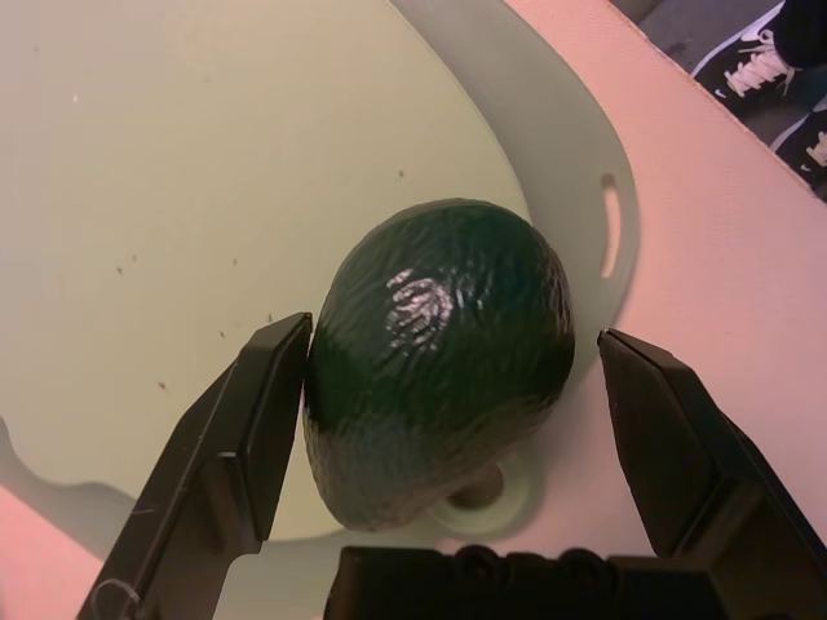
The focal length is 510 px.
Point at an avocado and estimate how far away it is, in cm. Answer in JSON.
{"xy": [441, 358], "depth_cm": 9.8}
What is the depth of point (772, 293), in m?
0.142
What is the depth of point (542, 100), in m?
0.141
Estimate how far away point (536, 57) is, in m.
0.140
